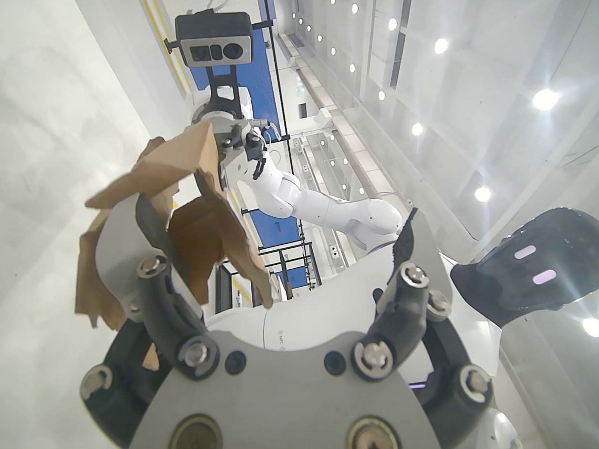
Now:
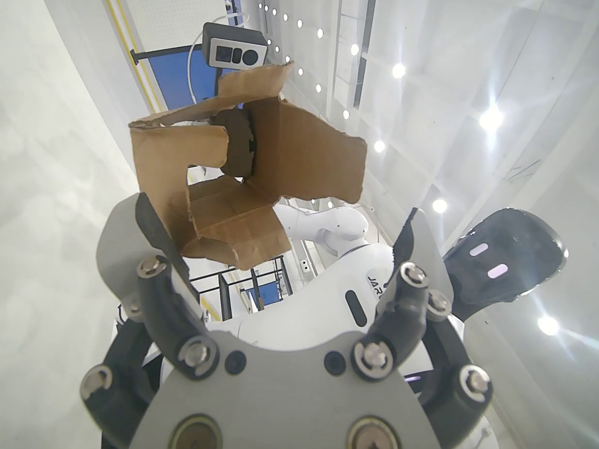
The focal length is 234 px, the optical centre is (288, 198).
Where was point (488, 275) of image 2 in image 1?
[534, 280]
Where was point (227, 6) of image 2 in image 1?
out of view
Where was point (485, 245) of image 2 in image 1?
[533, 247]
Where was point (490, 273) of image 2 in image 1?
[535, 279]
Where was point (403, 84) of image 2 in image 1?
[446, 61]
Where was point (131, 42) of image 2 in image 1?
[164, 31]
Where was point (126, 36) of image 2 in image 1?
[159, 26]
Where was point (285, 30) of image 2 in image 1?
[317, 7]
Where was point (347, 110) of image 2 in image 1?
[383, 91]
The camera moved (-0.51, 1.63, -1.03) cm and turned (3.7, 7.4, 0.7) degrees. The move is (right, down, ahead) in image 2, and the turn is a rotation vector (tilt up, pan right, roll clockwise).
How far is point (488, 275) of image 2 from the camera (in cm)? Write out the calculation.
Same point in image 1: (534, 280)
Lens distortion: too large to triangulate
Depth ≈ 44.3 cm
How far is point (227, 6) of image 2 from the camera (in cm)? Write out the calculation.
Same point in image 1: out of view, so can't triangulate
Depth ≈ 230.0 cm
